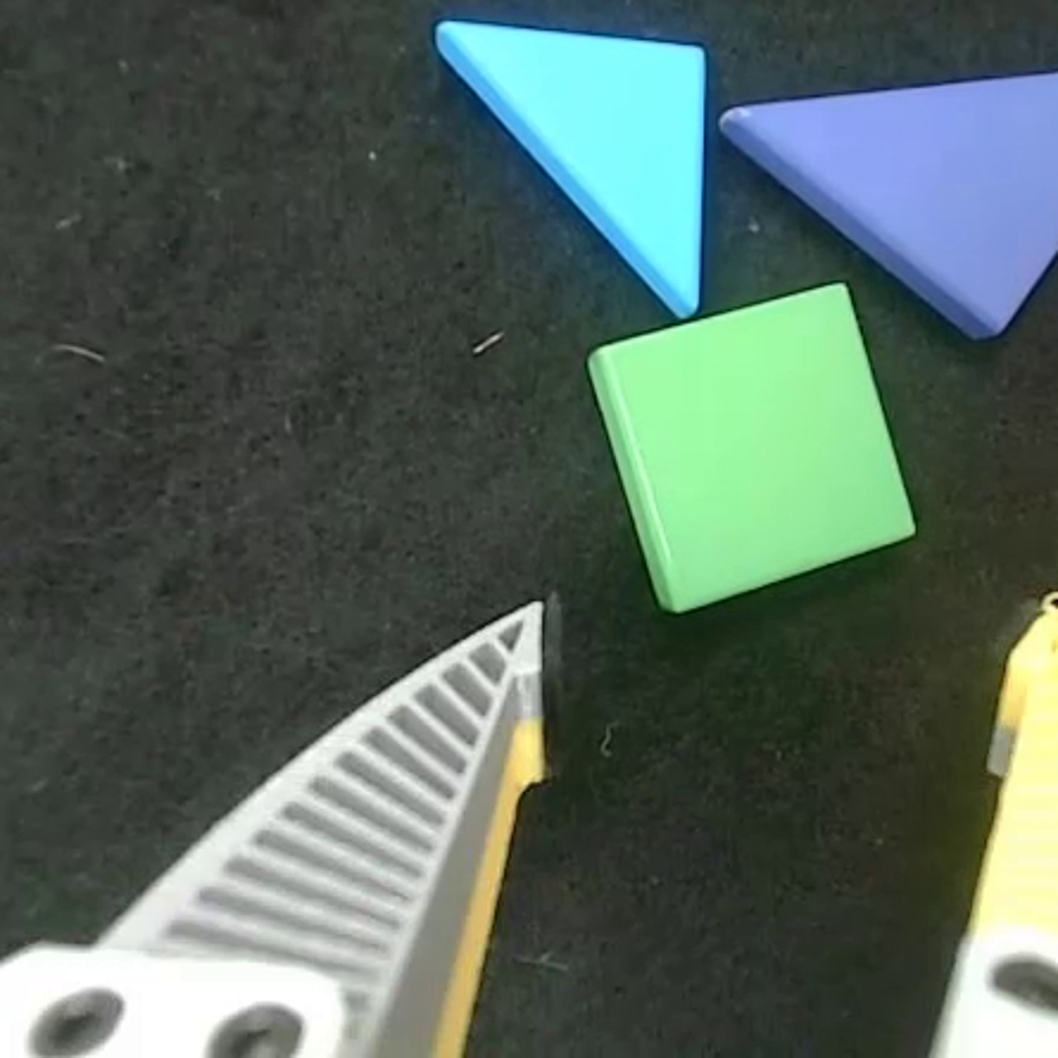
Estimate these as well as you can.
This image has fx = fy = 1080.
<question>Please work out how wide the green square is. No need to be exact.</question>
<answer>That'd be about 36 millimetres.</answer>
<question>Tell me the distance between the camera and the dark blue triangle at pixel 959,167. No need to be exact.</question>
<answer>I'd say 144 millimetres.</answer>
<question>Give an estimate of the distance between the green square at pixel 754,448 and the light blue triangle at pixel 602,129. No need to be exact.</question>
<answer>Close to 45 millimetres.</answer>
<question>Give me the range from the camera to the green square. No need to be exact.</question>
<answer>Looks like 139 millimetres.</answer>
